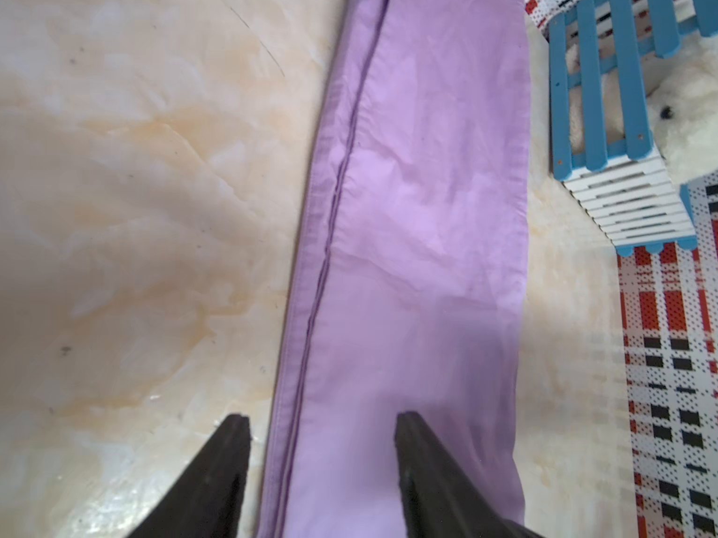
Along where the gripper points, the separation between its tips and the puckered lilac cloth at (404, 311) is 4.7 inches.
Measured left/right from the fingertips, the puckered lilac cloth at (404, 311) sits 2.4 inches right.
